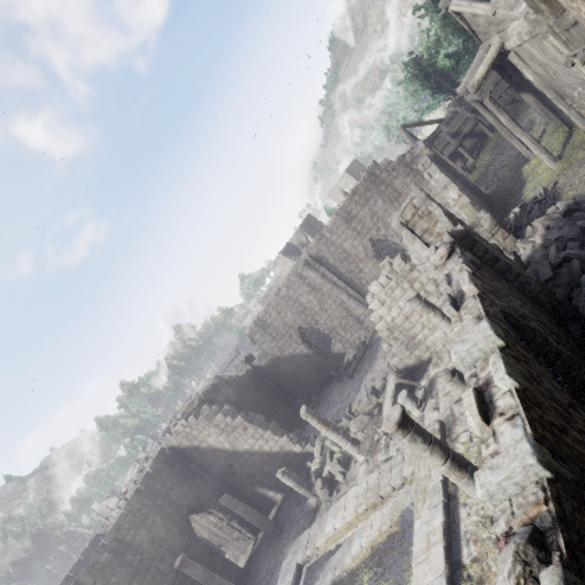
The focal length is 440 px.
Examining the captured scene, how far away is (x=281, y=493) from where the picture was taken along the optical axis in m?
24.8

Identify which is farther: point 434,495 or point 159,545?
point 159,545

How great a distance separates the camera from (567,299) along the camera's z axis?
38.5 feet

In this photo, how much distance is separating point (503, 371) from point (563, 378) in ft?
14.0

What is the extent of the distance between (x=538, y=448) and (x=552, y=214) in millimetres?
14157

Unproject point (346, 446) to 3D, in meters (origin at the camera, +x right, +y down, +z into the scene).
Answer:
(2.35, 6.43, 18.60)

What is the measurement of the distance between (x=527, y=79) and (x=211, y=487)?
1043 inches

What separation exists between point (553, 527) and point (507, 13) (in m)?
17.4

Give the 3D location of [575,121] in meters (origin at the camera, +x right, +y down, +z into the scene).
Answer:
(12.67, -7.63, 18.64)

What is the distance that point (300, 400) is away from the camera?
32.4 m

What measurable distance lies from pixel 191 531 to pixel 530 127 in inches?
1212

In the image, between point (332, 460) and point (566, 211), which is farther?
point (332, 460)

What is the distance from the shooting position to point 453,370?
12213 millimetres

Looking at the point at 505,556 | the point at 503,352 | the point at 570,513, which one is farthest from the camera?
the point at 503,352

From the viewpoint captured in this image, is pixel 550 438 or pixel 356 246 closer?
pixel 550 438

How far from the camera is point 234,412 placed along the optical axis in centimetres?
2360

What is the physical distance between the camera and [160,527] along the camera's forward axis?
876 inches

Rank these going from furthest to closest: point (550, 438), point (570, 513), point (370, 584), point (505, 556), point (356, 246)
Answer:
point (356, 246) → point (370, 584) → point (550, 438) → point (570, 513) → point (505, 556)

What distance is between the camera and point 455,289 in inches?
354

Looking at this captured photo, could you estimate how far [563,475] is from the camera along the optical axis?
4.41 m

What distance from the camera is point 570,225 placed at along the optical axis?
46.1 feet

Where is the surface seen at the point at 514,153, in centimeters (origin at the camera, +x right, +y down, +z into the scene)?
(1450, -904, 2753)

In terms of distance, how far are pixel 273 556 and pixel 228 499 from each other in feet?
10.7
